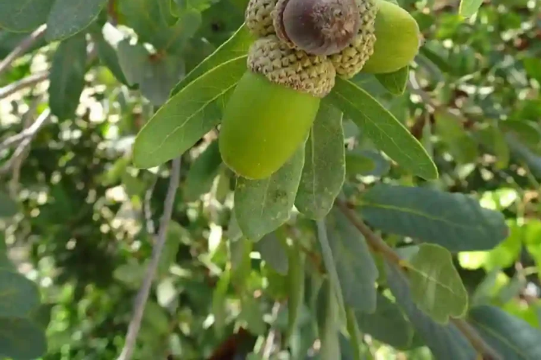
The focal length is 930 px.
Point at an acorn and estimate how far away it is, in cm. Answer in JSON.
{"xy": [263, 126], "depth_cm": 16.5}
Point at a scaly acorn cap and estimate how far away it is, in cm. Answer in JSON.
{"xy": [361, 38], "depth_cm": 16.8}
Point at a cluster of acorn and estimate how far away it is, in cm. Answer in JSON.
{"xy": [295, 47], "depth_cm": 16.7}
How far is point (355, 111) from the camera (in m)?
0.178
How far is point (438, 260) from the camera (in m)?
0.245
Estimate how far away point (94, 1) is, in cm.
19.9
